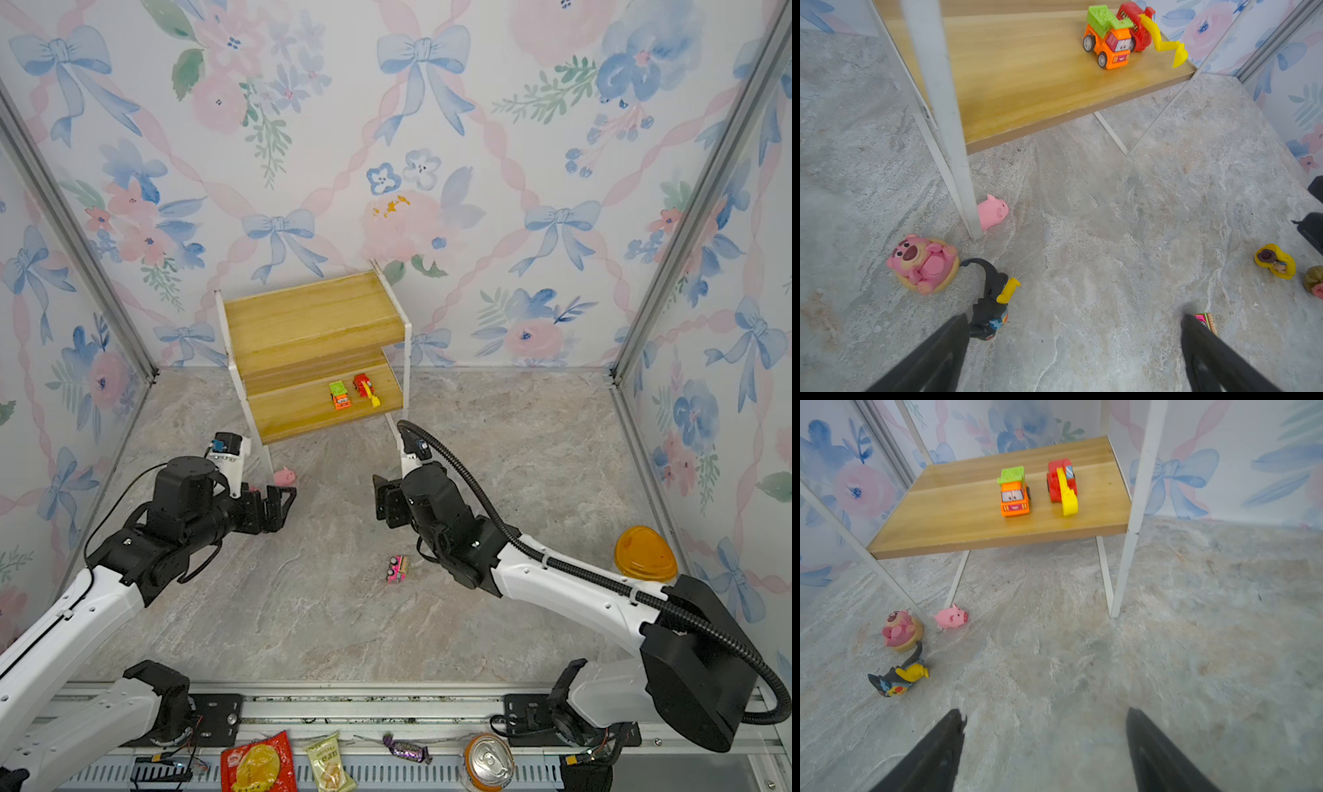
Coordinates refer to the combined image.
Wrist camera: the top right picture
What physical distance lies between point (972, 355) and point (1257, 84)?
951 mm

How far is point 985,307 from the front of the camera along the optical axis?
21.7 cm

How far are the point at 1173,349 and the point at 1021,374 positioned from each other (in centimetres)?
19.0

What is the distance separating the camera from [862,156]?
0.292m

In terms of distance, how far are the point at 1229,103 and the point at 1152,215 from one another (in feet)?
1.505

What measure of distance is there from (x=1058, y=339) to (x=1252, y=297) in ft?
1.041

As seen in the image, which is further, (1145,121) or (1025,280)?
(1145,121)

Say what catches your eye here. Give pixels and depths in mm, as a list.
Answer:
- doll [1321, 282]: 340 mm
- pink pig [993, 210]: 272 mm

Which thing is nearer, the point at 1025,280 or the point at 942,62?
the point at 942,62

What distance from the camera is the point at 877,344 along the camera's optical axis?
0.216 meters

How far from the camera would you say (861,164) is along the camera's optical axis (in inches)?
11.31

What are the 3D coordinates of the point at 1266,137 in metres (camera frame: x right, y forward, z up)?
(0.530, 0.542, 0.141)

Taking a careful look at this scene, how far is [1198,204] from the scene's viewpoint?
0.387 m

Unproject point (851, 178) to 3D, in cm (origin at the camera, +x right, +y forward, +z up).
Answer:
(-25.1, 27.7, 2.0)

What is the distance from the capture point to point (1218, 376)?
66 millimetres

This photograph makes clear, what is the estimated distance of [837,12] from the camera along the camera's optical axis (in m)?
0.370

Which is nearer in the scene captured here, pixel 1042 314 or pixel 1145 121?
pixel 1042 314

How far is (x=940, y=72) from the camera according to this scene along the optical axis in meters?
0.097
